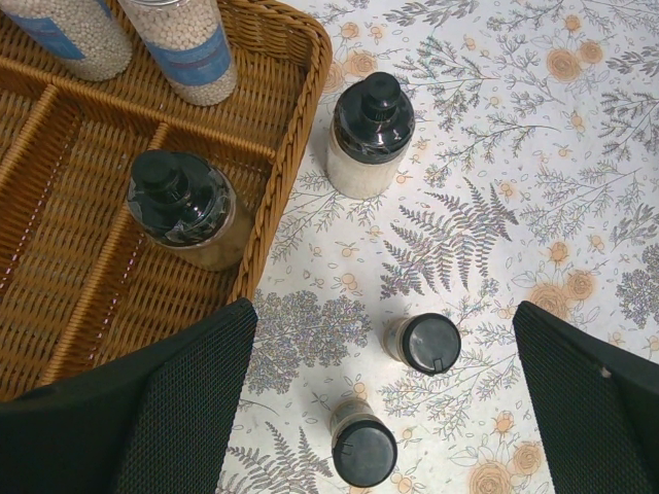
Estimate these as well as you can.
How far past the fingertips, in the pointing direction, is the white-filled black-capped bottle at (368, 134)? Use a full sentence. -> In the pointing direction, the distance still to close between the jaws and the white-filled black-capped bottle at (368, 134) is 177 millimetres.
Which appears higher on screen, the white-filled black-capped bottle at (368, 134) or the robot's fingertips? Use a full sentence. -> The white-filled black-capped bottle at (368, 134) is higher in the frame.
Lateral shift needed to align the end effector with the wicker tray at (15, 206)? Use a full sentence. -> I need to move sideways to line up with the wicker tray at (15, 206), and the move is 281 millimetres left.
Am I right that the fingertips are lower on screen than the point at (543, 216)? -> Yes.
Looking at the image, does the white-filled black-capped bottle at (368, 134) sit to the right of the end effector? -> no
